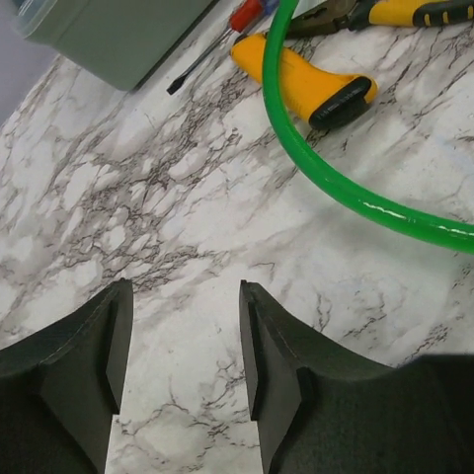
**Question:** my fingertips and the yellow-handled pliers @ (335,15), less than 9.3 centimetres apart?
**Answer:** No

